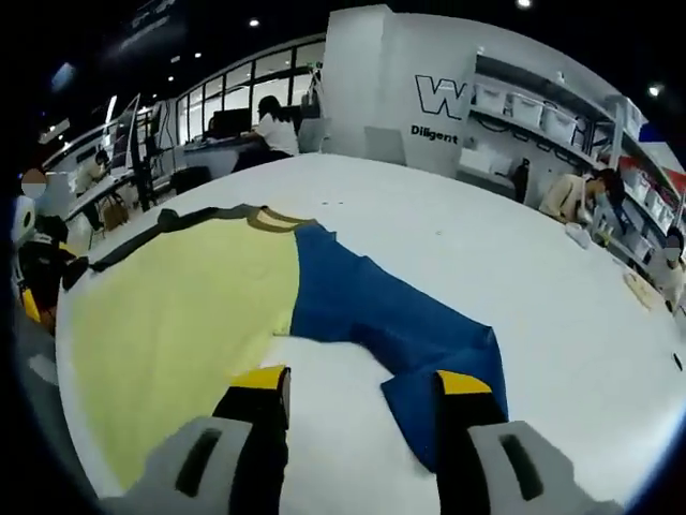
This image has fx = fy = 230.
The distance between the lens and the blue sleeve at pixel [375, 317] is 0.209 meters.
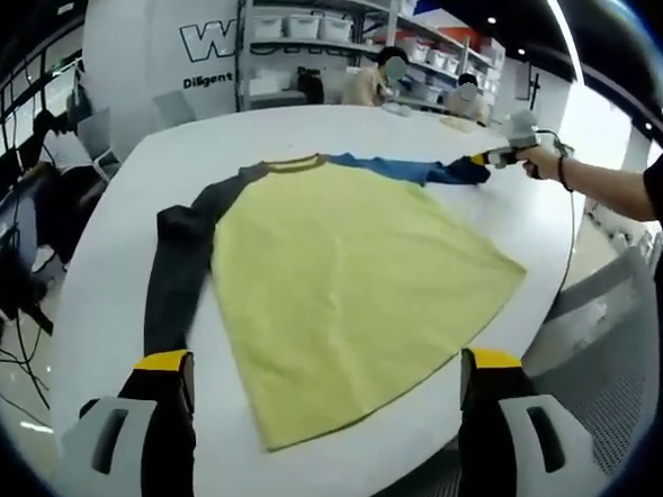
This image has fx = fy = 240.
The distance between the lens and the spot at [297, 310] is 0.211 meters.
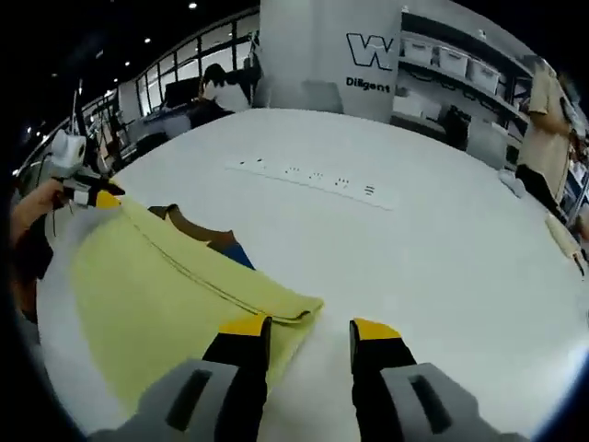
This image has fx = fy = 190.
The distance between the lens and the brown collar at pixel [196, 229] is 0.200 meters.
